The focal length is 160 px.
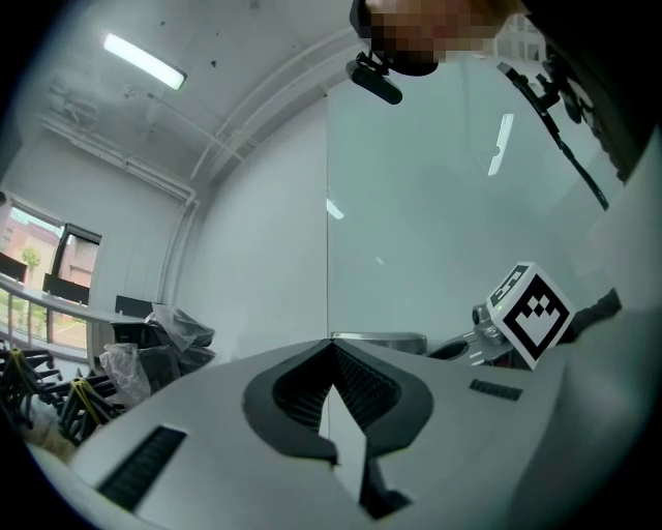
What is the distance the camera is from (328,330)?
606mm

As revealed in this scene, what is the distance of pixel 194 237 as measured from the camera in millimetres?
2280

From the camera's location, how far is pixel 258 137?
2.044 m
